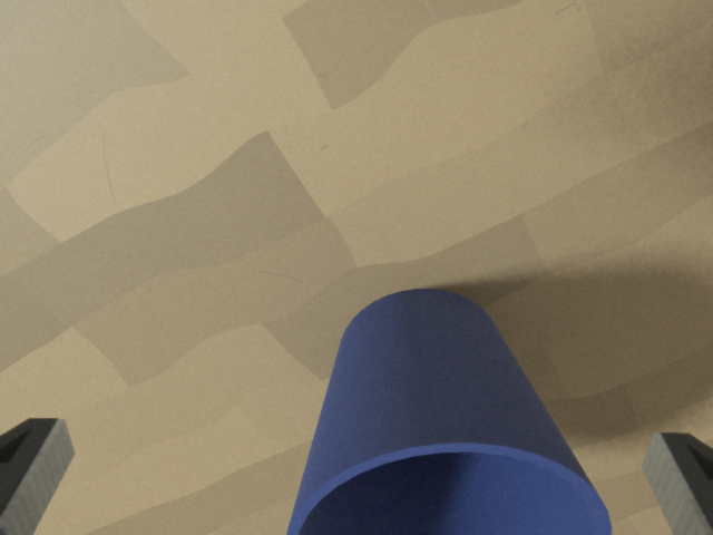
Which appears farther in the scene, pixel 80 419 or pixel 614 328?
pixel 80 419

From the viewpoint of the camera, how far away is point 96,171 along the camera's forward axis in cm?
19.4

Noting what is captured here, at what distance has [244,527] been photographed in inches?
11.39

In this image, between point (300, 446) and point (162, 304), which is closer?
point (162, 304)

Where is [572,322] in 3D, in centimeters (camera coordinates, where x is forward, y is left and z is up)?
(22.6, -7.7, -2.0)

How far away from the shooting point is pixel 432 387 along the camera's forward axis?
0.537 feet

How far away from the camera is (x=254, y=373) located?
23.9cm

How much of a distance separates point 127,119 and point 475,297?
0.126 m

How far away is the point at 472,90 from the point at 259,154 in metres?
0.066

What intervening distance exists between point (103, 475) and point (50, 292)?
0.095 metres

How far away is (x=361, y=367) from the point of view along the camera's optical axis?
0.610 ft

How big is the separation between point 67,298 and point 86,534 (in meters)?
0.136

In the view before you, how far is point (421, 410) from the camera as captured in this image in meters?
0.156

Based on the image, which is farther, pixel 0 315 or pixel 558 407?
pixel 558 407

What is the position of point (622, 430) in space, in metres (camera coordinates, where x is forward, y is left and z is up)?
(0.256, -0.108, -0.066)

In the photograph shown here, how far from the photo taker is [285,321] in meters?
0.225

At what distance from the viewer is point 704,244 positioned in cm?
20.9
